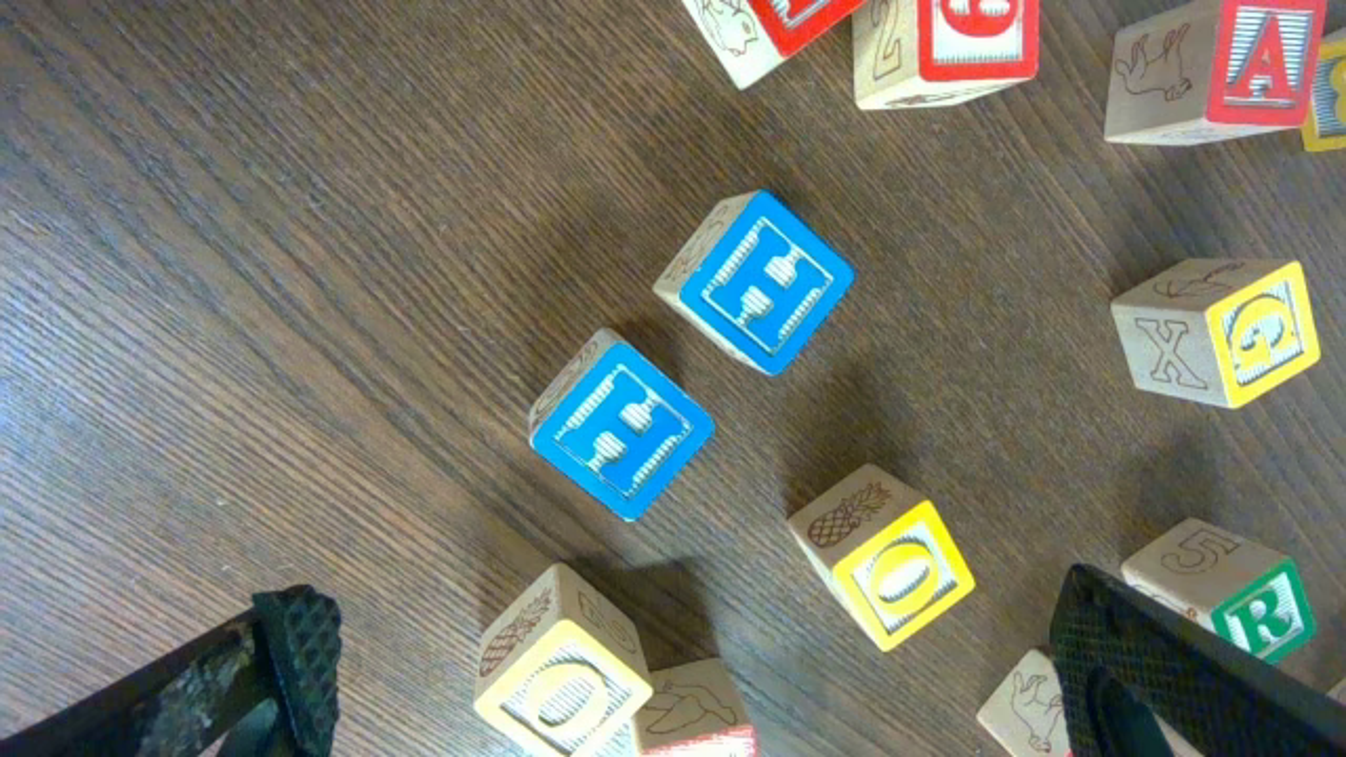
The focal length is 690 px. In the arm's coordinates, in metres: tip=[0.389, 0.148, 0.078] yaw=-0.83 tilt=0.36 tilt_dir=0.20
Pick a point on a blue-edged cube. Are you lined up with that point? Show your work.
Blue-edged cube: at (619, 427)
Going straight down, the gripper lands at: (619, 494)
Offset right in the picture ≈ 0.000 m
Offset up in the picture ≈ 0.015 m
Picture right, in the arm's axes = (cos(yaw), sin(yaw)) = (cos(-0.83), sin(-0.83)) = (0.675, -0.738)
Picture up, in the arm's axes = (-sin(yaw), cos(yaw)) = (0.738, 0.675)
Move = offset right × picture right + offset up × picture up = 0.000 × (0.675, -0.738) + 0.015 × (0.738, 0.675) = (0.011, 0.010) m
New position = tip + move = (0.389, 0.148) + (0.011, 0.010) = (0.400, 0.158) m
Distance to move = √(0.011² + 0.010²) = 0.015 m
Lined up (within 0.02 m)? 0.015 < 0.02, so yes
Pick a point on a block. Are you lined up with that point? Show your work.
Block: at (753, 282)
Going straight down, the gripper lands at: (619, 494)
Offset right in the picture ≈ 0.029 m
Offset up in the picture ≈ 0.047 m
Picture right, in the arm's axes = (cos(yaw), sin(yaw)) = (cos(-0.83), sin(-0.83)) = (0.675, -0.738)
Picture up, in the arm's axes = (-sin(yaw), cos(yaw)) = (0.738, 0.675)
Move = offset right × picture right + offset up × picture up = 0.029 × (0.675, -0.738) + 0.047 × (0.738, 0.675) = (0.054, 0.010) m
New position = tip + move = (0.389, 0.148) + (0.054, 0.010) = (0.443, 0.158) m
Distance to move = √(0.054² + 0.010²) = 0.055 m
Lined up (within 0.02 m)? 0.055 ≥ 0.02, so no
